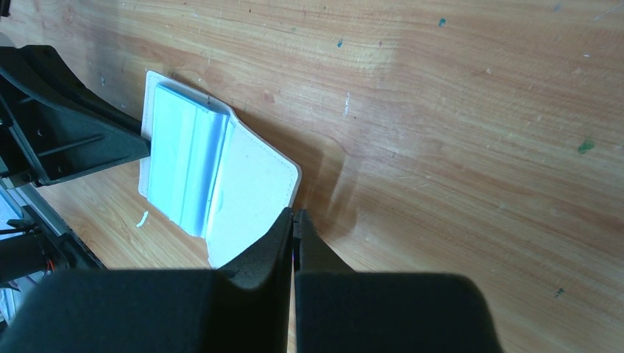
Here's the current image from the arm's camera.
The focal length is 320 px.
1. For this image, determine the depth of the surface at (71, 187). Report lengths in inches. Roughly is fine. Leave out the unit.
16
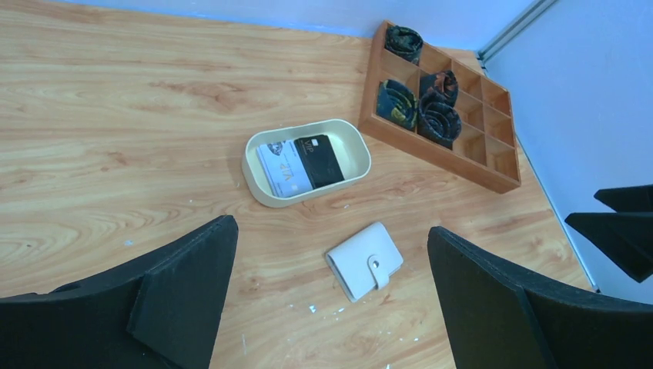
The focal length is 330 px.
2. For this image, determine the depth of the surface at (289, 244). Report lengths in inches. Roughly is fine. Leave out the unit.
18
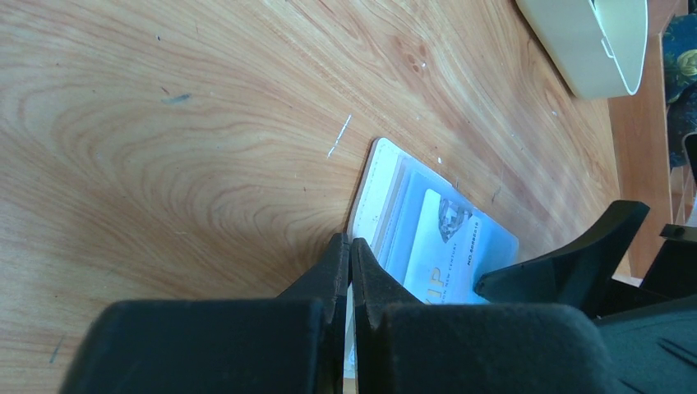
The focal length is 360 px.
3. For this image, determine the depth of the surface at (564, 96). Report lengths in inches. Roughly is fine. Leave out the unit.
12
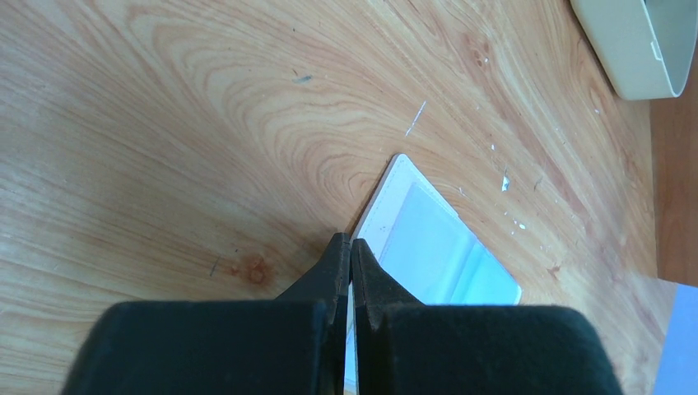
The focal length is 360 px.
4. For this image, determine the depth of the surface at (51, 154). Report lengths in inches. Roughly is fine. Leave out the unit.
4
